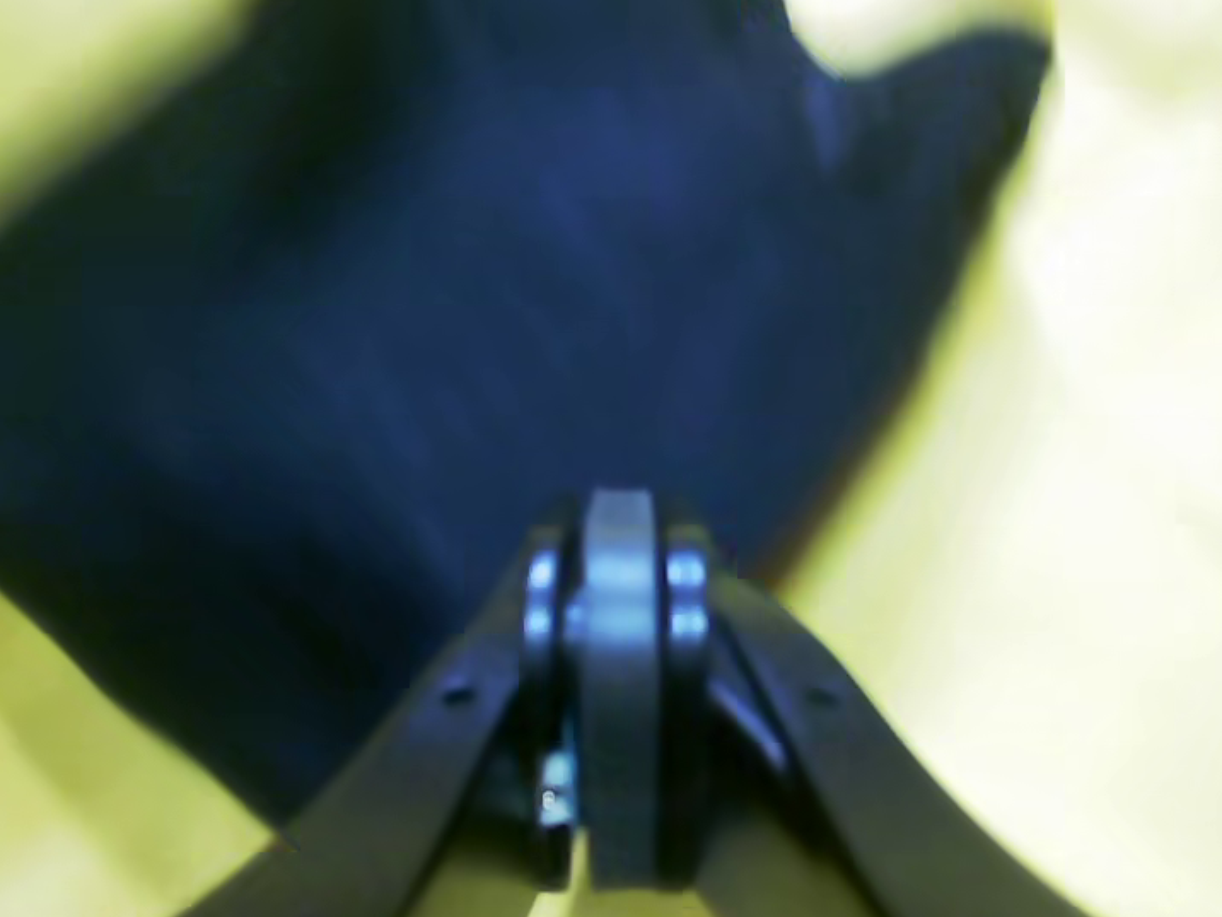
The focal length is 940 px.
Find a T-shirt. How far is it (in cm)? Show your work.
Position in the image: (393, 403)
Opposite edges: (59, 643), (801, 45)
Size in pixels = √((801 - 59)² + (643 - 45)²) = 953 px
Physical size ≈ 26.8 cm
Depth = focal length × physical size / size in pixels = 940 × 26.8 / 953 = 26.4 cm
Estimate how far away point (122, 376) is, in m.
0.251
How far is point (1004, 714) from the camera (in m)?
0.241
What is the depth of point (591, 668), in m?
0.093
